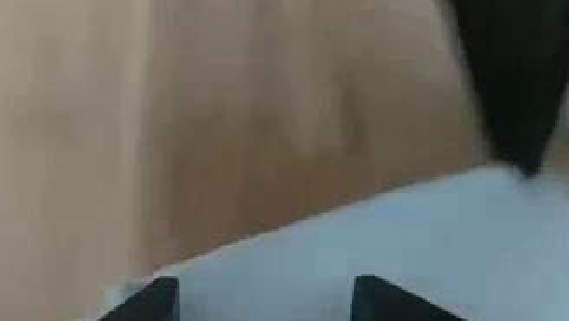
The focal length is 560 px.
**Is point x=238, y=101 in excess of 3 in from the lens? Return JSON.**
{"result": true}

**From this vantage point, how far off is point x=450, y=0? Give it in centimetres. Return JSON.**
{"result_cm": 13.0}

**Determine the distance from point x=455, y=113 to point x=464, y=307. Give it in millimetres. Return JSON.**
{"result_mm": 51}

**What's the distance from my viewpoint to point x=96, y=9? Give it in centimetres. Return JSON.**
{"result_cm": 14.8}

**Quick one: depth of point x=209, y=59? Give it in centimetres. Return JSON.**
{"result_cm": 14.7}

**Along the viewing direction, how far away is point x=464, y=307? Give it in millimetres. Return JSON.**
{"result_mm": 129}

